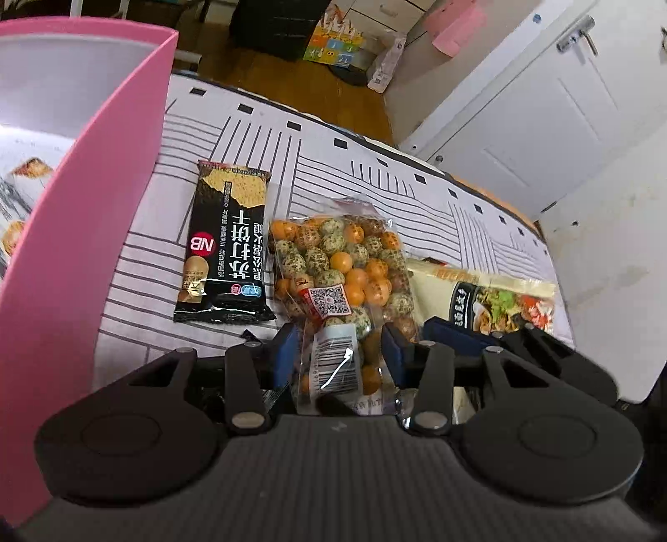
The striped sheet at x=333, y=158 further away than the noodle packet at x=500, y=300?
Yes

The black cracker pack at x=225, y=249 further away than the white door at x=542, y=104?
No

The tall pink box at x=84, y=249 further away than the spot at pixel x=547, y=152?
No

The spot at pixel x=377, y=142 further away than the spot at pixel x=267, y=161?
Yes

